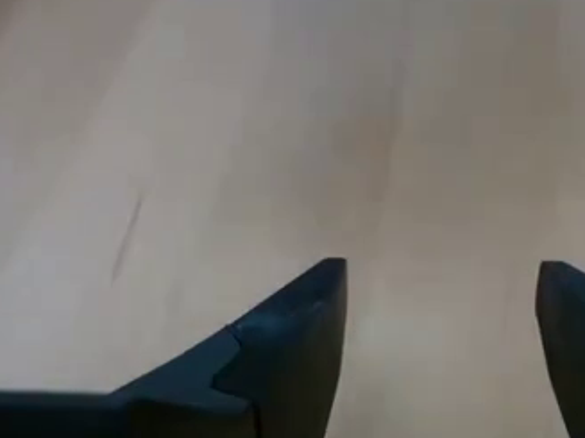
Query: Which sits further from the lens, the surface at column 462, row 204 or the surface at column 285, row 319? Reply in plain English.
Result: The more distant is the surface at column 462, row 204.
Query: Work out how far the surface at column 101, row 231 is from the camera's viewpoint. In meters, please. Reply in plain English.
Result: 0.161 m, roughly.
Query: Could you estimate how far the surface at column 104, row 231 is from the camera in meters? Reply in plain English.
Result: About 0.161 m.
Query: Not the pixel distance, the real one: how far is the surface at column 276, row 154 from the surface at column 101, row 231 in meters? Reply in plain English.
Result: Just about 0.050 m.
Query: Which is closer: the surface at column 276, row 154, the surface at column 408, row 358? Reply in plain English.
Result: The closer one is the surface at column 408, row 358.
